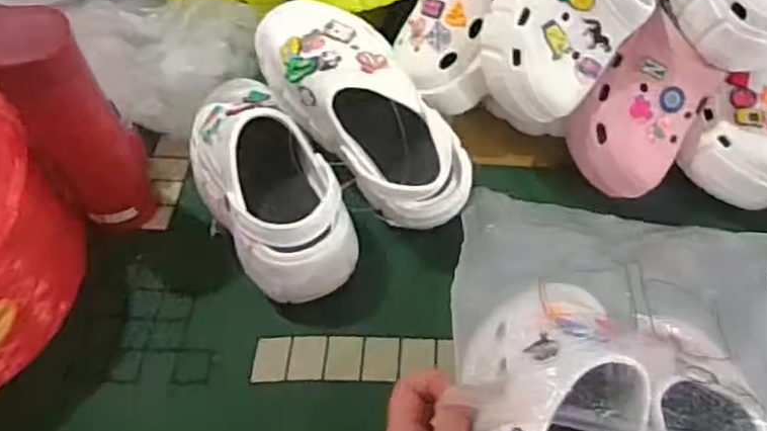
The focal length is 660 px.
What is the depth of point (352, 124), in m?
0.573
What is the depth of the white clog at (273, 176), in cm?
60.4
